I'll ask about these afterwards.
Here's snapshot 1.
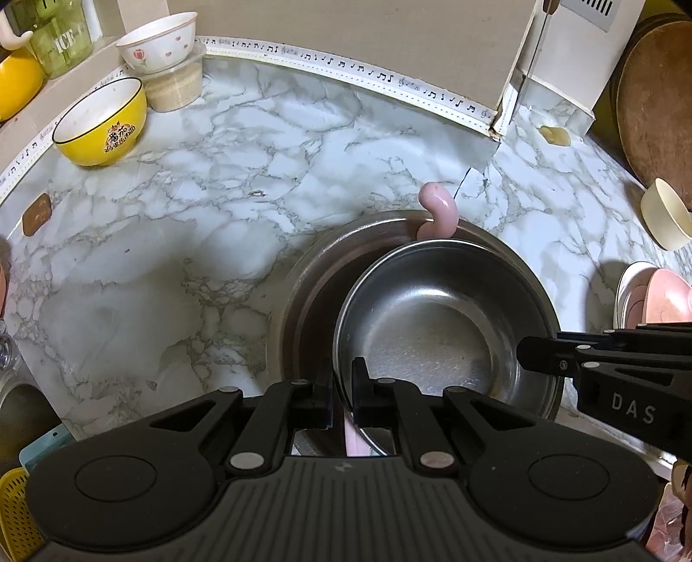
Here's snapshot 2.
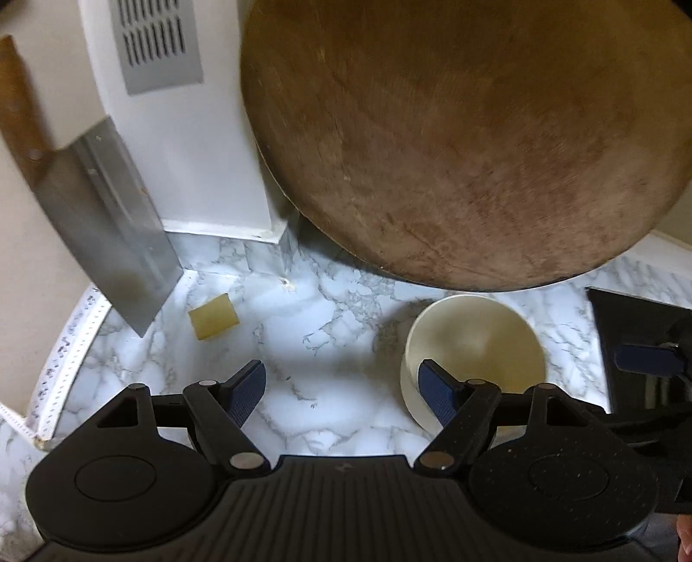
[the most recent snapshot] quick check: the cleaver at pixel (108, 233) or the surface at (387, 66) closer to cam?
When the cleaver at pixel (108, 233) and the surface at (387, 66) are compared by distance to the camera, the closer is the surface at (387, 66).
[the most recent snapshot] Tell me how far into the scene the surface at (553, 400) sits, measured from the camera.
From the lens, the surface at (553, 400) is about 8.0 cm away.
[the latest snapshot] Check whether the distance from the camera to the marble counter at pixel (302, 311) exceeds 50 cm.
No
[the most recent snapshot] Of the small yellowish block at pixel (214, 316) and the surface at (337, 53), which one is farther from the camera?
Of the surface at (337, 53) and the small yellowish block at pixel (214, 316), the one with the larger depth is the small yellowish block at pixel (214, 316).
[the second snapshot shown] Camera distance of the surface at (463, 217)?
The camera depth at the surface at (463, 217) is 24.1 cm.
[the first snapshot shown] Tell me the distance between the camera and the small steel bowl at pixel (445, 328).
The small steel bowl at pixel (445, 328) sits 18.3 cm from the camera.
